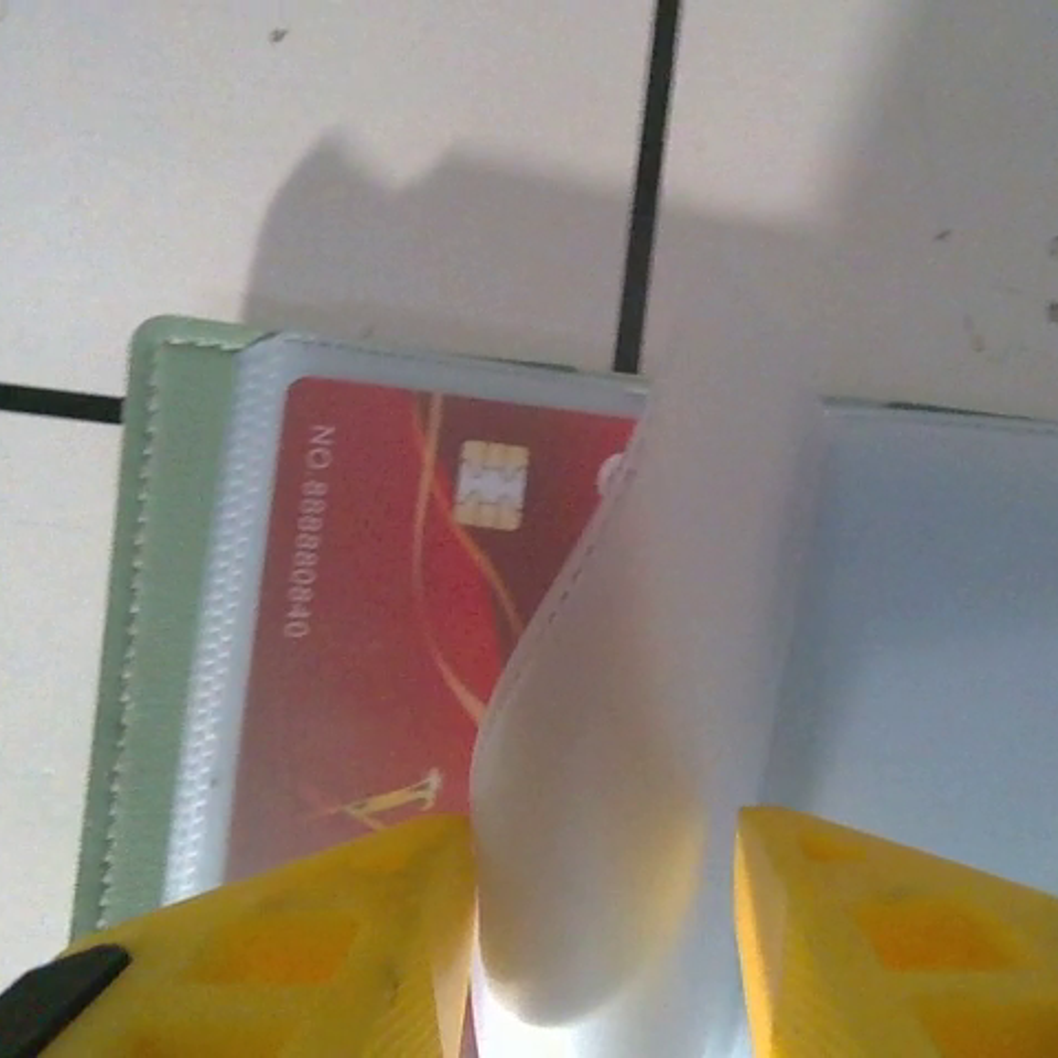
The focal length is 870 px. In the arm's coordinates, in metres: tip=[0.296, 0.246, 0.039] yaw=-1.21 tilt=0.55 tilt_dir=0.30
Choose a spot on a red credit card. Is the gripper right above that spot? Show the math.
Red credit card: pixel (375, 640)
Where the gripper would land: (597, 827)
Gap right in the image ≈ -0.028 m
Gap up in the image ≈ 0.023 m
Image right, in the arm's axes = (cos(yaw), sin(yaw)) = (cos(-1.21), sin(-1.21)) = (0.353, -0.936)
Image up, in the arm's axes = (-sin(yaw), cos(yaw)) = (0.936, 0.353)
Move = gap right · image right + gap up · image up = -0.028 · (0.353, -0.936) + 0.023 · (0.936, 0.353) = (0.012, 0.034) m
Target = tip + move = (0.296, 0.246) + (0.012, 0.034) = (0.308, 0.280) m
Length of the move = √(0.012² + 0.034²) = 0.036 m
Lined up (within 0.02 m)? 0.036 ≥ 0.02, so no
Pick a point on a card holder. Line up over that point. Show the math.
Card holder: pixel (1003, 662)
Where the gripper would land: (597, 827)
Gap right in the image ≈ 0.059 m
Gap up in the image ≈ 0.018 m
Image right, in the arm's axes = (cos(yaw), sin(yaw)) = (cos(-1.21), sin(-1.21)) = (0.353, -0.936)
Image up, in the arm's axes = (-sin(yaw), cos(yaw)) = (0.936, 0.353)
Move = gap right · image right + gap up · image up = 0.059 · (0.353, -0.936) + 0.018 · (0.936, 0.353) = (0.038, -0.049) m
Target = tip + move = (0.296, 0.246) + (0.038, -0.049) = (0.334, 0.197) m
Length of the move = √(0.038² + (-0.049)²) = 0.062 m
Already lined up (within 0.02 m)? 0.062 ≥ 0.02, so no
